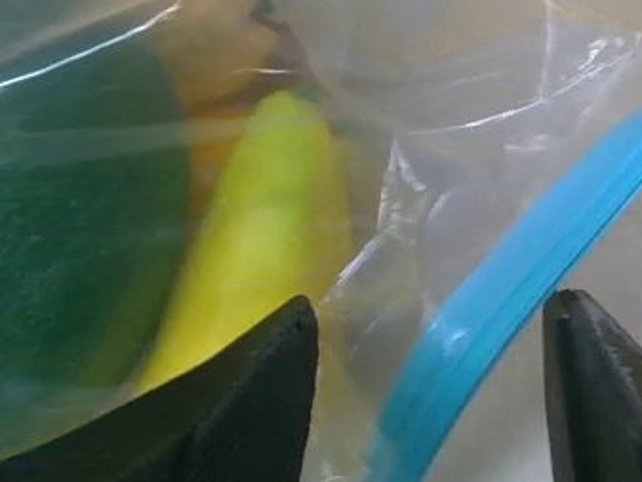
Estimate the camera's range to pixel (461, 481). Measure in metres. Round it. It's roughly 0.24 m from the lens.
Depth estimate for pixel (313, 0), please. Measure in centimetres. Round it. 23 cm.
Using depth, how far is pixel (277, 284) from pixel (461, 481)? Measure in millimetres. Estimated: 117 mm.
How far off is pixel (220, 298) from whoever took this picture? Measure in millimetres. 158 mm.
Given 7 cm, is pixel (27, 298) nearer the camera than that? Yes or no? No.
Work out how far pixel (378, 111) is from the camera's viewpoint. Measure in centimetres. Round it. About 22 cm.
